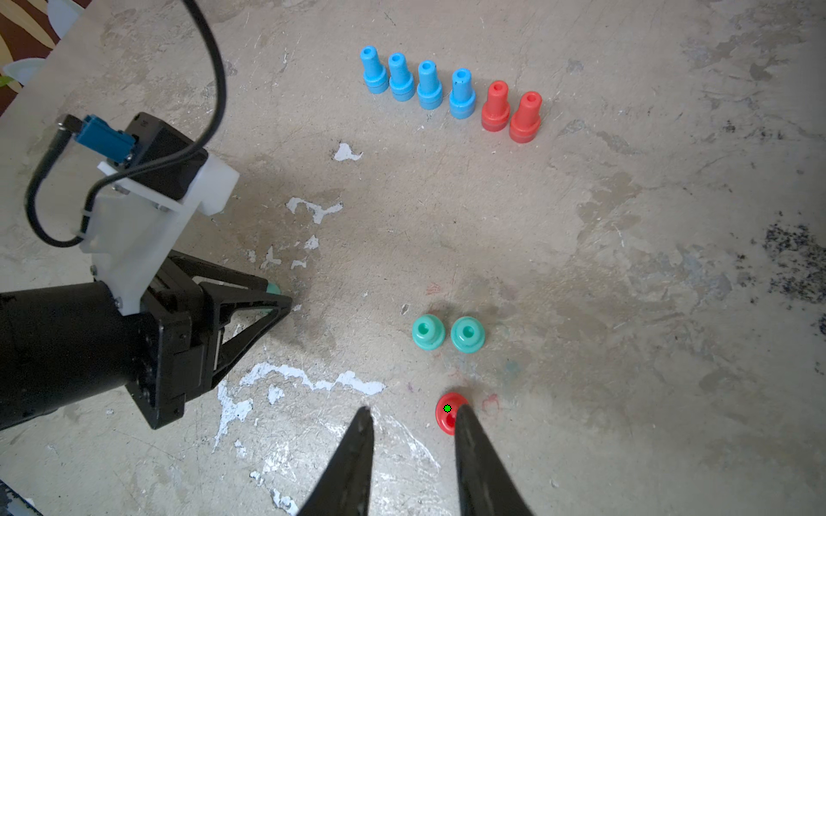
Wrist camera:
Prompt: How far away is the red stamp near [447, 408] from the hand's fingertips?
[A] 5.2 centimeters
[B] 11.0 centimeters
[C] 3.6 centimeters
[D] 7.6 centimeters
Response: B

